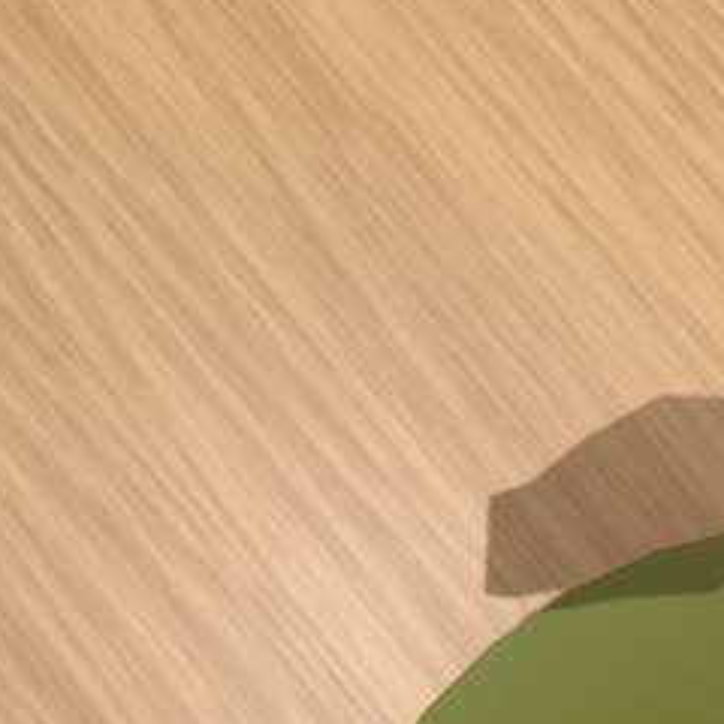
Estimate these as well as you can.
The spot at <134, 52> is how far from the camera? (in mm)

approximately 264 millimetres

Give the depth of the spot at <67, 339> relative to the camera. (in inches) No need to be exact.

approximately 10 inches

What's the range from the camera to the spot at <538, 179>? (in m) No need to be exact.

approximately 0.24 metres

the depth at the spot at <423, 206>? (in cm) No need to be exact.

approximately 24 centimetres

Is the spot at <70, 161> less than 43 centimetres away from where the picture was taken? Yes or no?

yes

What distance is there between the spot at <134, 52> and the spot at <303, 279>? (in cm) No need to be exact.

approximately 7 centimetres

